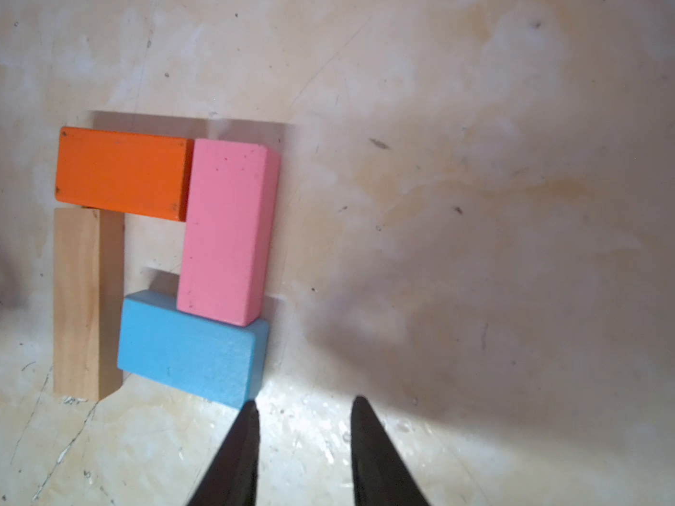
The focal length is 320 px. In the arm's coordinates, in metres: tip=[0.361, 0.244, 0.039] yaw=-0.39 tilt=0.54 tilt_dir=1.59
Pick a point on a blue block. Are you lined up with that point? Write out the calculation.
Blue block: pixel (189, 351)
Going straight down, the gripper lands at: (318, 383)
Offset right in the image: about -0.047 m
Offset up in the image: about 0.012 m
Image right, in the arm's axes = (cos(yaw), sin(yaw)) = (cos(-0.39), sin(-0.39)) = (0.925, -0.380)
Image up, in the arm's axes = (-sin(yaw), cos(yaw)) = (0.380, 0.925)
Move = offset right * image right + offset up * image up = -0.047 * (0.925, -0.380) + 0.012 * (0.380, 0.925) = (-0.039, 0.029) m
New position = tip + move = (0.361, 0.244) + (-0.039, 0.029) = (0.322, 0.273) m
Length of the move = sqrt((-0.039)^2 + 0.029^2) = 0.049 m
Lined up (within 0.02 m)? 0.049 >= 0.02, so no
